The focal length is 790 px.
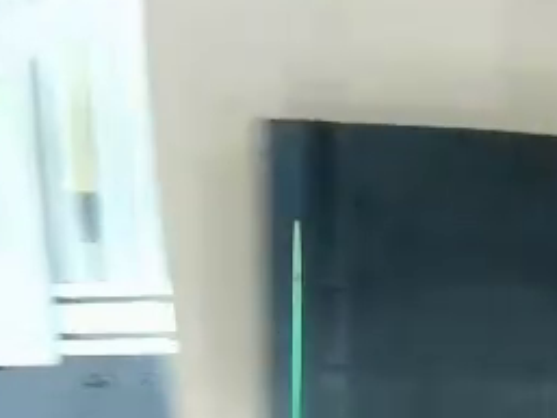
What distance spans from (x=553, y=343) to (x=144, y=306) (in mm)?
325

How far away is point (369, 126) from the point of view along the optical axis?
0.417 m

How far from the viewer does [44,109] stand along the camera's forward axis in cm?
59.8

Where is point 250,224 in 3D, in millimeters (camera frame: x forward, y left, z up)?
(449, 16, -9)

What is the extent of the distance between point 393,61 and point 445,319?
14.8 cm

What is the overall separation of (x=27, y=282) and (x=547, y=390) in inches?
15.99

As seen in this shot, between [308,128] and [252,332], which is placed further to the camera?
[252,332]

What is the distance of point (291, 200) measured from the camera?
0.399 metres

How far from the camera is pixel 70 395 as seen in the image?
143.0 cm

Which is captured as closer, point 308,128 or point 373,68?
point 308,128

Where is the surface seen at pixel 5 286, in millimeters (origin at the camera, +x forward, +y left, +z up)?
(602, 222, -59)

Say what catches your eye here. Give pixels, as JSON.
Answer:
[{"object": "BCB", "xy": [295, 345]}]

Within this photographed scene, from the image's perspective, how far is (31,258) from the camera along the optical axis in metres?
0.602

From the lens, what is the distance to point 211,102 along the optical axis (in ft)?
1.462

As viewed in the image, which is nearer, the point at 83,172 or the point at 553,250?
the point at 553,250

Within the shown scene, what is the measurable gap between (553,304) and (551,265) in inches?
0.87

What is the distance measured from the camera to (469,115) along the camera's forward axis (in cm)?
43.1

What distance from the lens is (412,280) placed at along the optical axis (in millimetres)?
420
